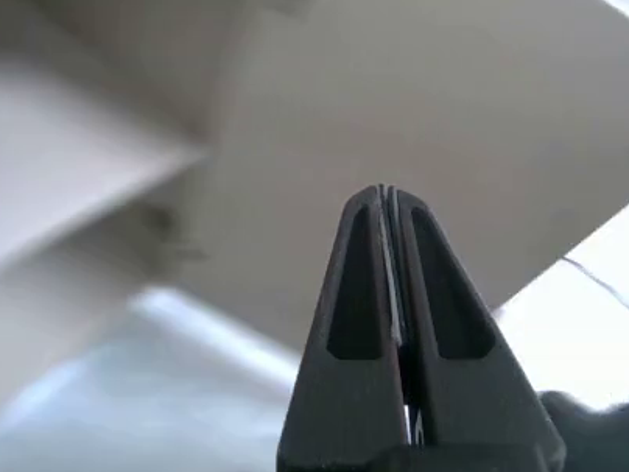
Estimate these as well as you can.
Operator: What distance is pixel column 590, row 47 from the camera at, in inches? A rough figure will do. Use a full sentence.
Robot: Pixel column 590, row 47 lies at roughly 17 in from the camera.
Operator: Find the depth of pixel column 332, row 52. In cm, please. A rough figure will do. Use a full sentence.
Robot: The z-distance from the camera to pixel column 332, row 52 is 52 cm.
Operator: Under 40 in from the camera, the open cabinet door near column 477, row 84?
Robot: yes
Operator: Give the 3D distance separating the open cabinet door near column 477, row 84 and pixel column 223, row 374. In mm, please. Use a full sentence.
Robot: In the real scene, the open cabinet door near column 477, row 84 and pixel column 223, row 374 are separated by 590 mm, point to point.
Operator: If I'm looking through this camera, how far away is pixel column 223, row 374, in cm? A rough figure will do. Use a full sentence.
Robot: Along the camera's viewing axis, pixel column 223, row 374 is 83 cm out.
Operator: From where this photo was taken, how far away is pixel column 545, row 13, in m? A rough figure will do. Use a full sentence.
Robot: The z-distance from the camera to pixel column 545, row 13 is 0.43 m.
